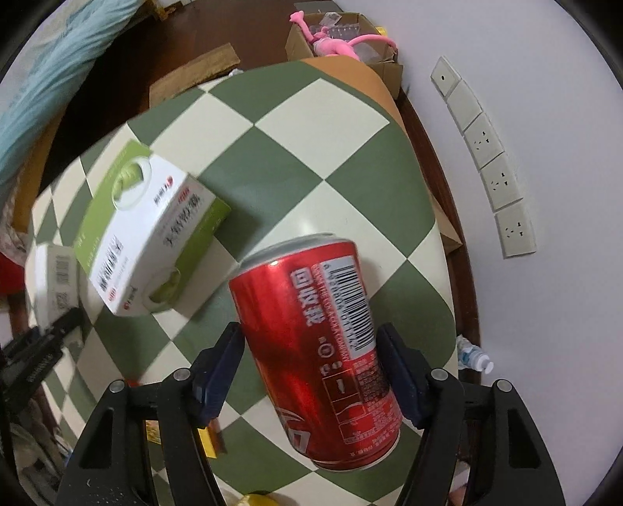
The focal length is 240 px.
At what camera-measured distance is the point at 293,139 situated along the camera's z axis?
162 millimetres

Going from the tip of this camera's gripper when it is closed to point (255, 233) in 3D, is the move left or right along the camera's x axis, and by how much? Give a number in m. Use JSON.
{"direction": "left", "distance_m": 0.038}

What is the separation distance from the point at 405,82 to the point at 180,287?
74.4 centimetres

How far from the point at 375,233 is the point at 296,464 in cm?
18.7

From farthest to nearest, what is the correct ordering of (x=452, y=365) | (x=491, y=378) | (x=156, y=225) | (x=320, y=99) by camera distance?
(x=491, y=378)
(x=320, y=99)
(x=452, y=365)
(x=156, y=225)

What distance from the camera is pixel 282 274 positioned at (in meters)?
0.084

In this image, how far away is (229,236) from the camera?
15.9 centimetres

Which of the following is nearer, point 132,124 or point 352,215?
point 352,215

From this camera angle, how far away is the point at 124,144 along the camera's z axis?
17.5 centimetres

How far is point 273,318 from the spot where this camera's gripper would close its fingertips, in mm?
48

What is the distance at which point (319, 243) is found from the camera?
90 mm

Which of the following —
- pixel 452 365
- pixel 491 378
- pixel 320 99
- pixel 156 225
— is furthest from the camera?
pixel 491 378

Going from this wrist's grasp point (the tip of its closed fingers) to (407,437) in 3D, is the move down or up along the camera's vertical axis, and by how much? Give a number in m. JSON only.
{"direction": "down", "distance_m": 0.096}

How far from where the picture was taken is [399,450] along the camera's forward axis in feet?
0.453

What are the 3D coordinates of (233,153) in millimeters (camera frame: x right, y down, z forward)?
(-60, -86, 164)

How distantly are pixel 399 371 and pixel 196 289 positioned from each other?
141 millimetres

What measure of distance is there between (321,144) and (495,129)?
1.245ft

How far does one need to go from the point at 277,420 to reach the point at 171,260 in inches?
5.15

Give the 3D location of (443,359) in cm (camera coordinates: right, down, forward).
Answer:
(9.5, 6.7, 14.4)

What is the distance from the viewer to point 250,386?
0.150 meters

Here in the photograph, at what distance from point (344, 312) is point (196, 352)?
0.411 ft

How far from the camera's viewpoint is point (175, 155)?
0.168m

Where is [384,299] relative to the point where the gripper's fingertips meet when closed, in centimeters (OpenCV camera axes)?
(4.7, -1.4, 2.1)

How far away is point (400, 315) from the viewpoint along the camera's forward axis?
14.9 centimetres

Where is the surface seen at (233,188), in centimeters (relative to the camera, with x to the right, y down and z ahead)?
(-5.6, -5.5, 16.2)
